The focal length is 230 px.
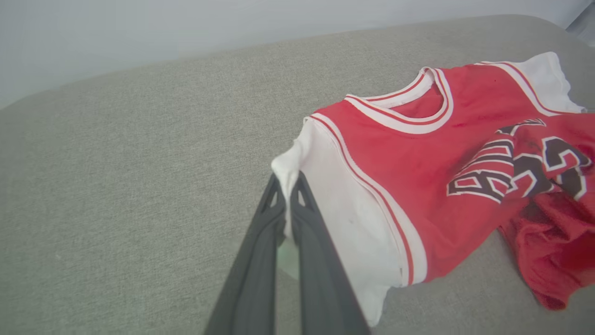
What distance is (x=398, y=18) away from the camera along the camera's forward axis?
55.8cm

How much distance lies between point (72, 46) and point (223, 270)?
518 mm

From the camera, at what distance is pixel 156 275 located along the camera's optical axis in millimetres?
179

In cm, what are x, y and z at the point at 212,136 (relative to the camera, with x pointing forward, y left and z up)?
(25.0, 9.2, 2.6)

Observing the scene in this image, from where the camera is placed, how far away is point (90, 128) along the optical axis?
26.2 centimetres

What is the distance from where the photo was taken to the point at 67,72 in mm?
433

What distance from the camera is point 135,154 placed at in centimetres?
23.8

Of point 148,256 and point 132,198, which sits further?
point 132,198

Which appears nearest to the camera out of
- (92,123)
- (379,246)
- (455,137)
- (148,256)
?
(379,246)

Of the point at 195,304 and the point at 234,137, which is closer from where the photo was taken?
the point at 195,304

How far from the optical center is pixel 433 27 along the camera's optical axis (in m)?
0.397

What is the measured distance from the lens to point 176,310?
16.8 cm

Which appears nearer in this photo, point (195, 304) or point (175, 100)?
point (195, 304)

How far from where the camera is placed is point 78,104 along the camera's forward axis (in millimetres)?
290

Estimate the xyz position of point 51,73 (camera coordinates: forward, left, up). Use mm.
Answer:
(423, 486, 173)

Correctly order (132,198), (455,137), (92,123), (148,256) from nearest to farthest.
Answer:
(148,256), (132,198), (455,137), (92,123)

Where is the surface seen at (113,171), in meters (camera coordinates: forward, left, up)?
(0.227, 0.187, -0.012)

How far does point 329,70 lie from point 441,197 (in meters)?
0.215

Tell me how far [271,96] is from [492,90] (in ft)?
0.887

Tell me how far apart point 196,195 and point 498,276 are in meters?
0.278

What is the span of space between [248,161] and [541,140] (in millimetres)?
253

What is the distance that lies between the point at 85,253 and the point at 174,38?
1.376ft

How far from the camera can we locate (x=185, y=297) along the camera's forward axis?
0.172m
